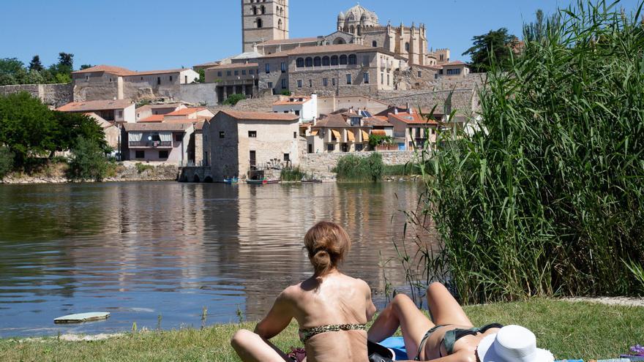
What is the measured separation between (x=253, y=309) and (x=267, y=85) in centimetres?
7155

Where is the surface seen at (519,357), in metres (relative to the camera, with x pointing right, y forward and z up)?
(0.83, 3.18, -0.74)

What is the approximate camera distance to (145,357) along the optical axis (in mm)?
5133

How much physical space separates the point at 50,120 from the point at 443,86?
38011mm

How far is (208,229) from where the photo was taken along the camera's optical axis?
20328 mm

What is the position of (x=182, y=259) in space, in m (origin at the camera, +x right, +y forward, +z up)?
(-2.58, 14.07, -1.46)

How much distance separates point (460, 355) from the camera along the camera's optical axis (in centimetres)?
370

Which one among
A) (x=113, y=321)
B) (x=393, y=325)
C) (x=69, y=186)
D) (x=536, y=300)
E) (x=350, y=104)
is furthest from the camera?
(x=350, y=104)

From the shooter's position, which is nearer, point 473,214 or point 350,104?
point 473,214

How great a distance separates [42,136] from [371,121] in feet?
83.2

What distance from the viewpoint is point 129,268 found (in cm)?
1289

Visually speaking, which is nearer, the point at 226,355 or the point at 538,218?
the point at 226,355

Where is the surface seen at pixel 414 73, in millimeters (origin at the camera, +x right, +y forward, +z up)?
(9638, 79250, 11200)

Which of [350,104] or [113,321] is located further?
[350,104]

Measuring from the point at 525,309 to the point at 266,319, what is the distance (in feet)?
10.3

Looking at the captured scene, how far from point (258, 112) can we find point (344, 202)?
79.2 feet

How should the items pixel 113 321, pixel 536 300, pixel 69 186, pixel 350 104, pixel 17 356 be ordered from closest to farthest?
pixel 17 356
pixel 536 300
pixel 113 321
pixel 69 186
pixel 350 104

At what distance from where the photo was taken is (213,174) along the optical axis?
176 feet

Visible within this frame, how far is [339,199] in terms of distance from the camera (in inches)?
1298

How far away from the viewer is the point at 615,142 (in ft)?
23.8

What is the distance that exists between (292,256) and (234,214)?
11.4 metres

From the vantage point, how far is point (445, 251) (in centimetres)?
802

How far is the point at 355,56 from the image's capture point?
74.8 metres
